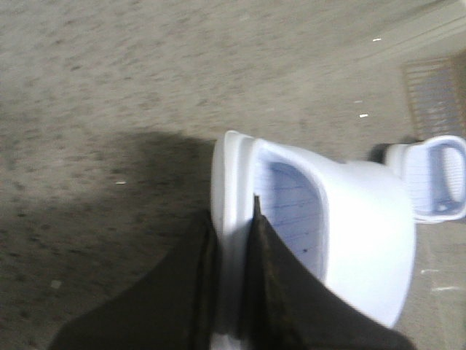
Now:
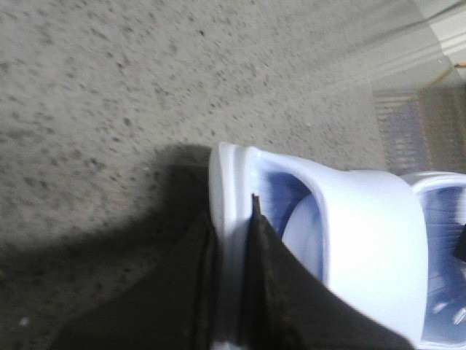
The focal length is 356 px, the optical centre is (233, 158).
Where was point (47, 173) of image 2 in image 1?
hidden
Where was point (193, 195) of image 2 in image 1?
hidden
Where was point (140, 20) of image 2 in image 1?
[232, 121]
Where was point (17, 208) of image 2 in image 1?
hidden
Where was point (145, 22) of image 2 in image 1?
[234, 121]
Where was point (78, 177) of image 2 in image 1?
hidden
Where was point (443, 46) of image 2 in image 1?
out of view
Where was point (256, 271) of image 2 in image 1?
on the gripper
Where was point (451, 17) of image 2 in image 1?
out of view
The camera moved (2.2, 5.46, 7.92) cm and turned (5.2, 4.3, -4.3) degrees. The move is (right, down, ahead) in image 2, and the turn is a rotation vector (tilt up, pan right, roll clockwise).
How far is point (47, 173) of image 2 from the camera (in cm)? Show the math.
Match in image 1: hidden, so can't triangulate
Estimated depth ≈ 10.9 cm
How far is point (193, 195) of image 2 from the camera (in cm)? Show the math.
Match in image 1: hidden, so can't triangulate
Estimated depth ≈ 15.3 cm
